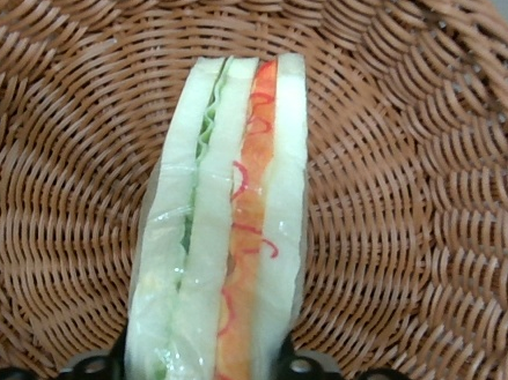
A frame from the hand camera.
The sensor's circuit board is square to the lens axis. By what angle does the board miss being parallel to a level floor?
About 10°
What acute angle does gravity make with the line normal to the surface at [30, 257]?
About 2°
